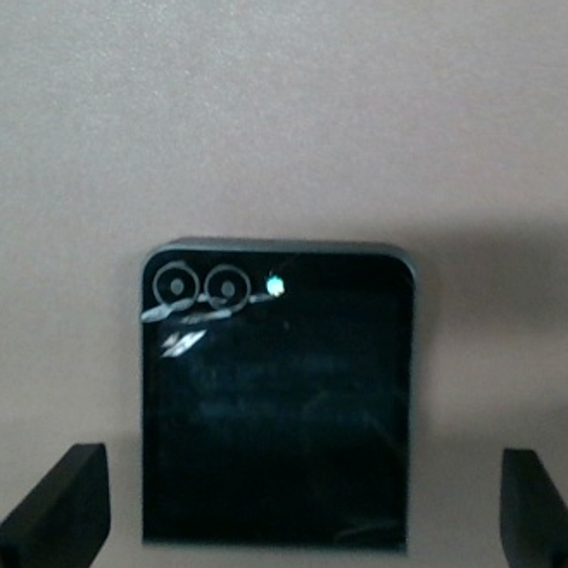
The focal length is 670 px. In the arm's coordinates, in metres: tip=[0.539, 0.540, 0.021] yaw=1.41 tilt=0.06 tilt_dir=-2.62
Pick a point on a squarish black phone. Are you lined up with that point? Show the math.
Squarish black phone: at (278, 394)
Where the gripper would land: (317, 438)
Offset right in the image ≈ -0.010 m
Offset up in the image ≈ 0.013 m
Image right, in the arm's axes = (cos(yaw), sin(yaw)) = (cos(1.41), sin(1.41)) = (0.160, 0.987)
Image up, in the arm's axes = (-sin(yaw), cos(yaw)) = (-0.987, 0.160)
Move = offset right × image right + offset up × image up = -0.010 × (0.160, 0.987) + 0.013 × (-0.987, 0.160) = (-0.014, -0.008) m
Target = tip + move = (0.539, 0.540) + (-0.014, -0.008) = (0.525, 0.532) m
Distance to move = √((-0.014)² + (-0.008)²) = 0.016 m
Lined up (within 0.02 m)? 0.016 < 0.02, so yes
